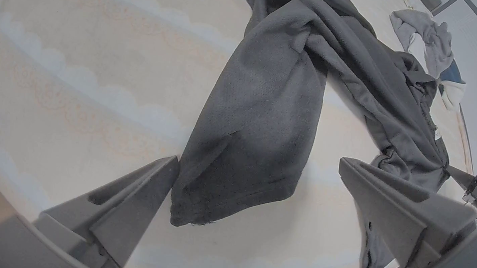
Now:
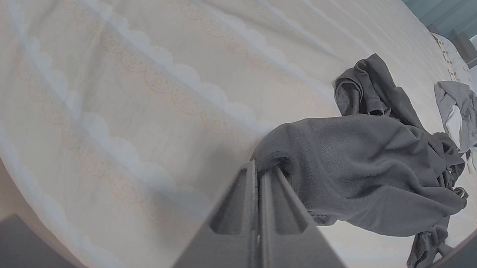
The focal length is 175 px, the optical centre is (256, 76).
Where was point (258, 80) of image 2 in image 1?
out of view
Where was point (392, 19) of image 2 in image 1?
out of view
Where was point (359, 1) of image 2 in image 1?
out of view
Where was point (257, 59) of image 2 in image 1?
out of view
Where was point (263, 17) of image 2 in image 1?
out of view
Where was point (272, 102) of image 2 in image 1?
out of view
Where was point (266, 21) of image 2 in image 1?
out of view
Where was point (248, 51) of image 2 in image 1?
out of view
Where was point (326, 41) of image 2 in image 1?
out of view
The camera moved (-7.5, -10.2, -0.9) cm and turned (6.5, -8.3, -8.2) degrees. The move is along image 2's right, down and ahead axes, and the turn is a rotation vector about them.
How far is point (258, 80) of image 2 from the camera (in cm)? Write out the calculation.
Match in image 1: out of view, so can't triangulate
Depth by eye ~ 16.4 cm
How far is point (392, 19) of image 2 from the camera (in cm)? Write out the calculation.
Match in image 1: out of view, so can't triangulate
Depth by eye ~ 49.3 cm
